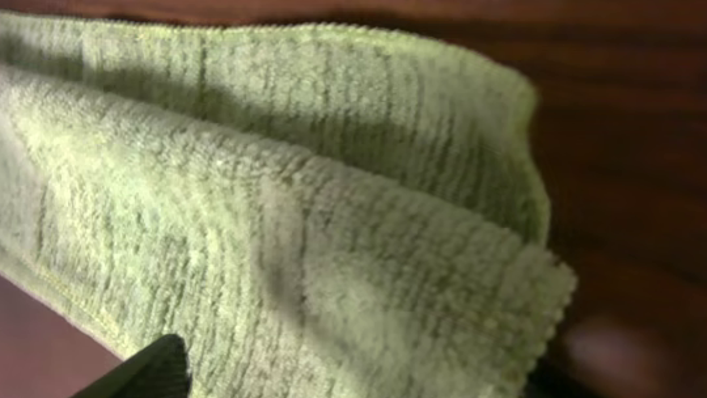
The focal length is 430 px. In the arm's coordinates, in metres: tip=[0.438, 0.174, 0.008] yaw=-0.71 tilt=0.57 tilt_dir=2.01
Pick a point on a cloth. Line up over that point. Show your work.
Cloth: pixel (253, 190)
Spot straight below the gripper: (334, 361)
Gap right in the image ~ -0.021 m
Gap up in the image ~ 0.038 m
Image right, in the arm's axes = (cos(yaw), sin(yaw)) = (cos(-0.71), sin(-0.71)) = (0.758, -0.652)
Image up, in the arm's axes = (-sin(yaw), cos(yaw)) = (0.652, 0.758)
Move = gap right * image right + gap up * image up = -0.021 * (0.758, -0.652) + 0.038 * (0.652, 0.758) = (0.009, 0.042) m
Target = tip + move = (0.438, 0.174) + (0.009, 0.042) = (0.447, 0.216) m
Length of the move = sqrt(0.009**2 + 0.042**2) = 0.043 m
Lined up already (within 0.02 m)? 0.043 >= 0.02, so no
